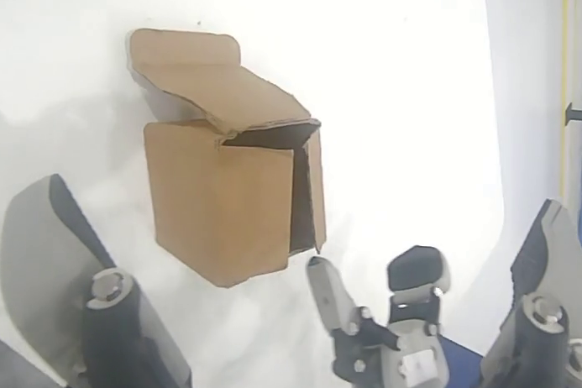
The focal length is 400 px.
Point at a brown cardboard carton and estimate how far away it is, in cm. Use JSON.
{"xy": [238, 173], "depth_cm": 21.0}
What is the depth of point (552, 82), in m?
2.860
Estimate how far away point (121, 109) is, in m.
0.235
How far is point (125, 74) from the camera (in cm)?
23.3
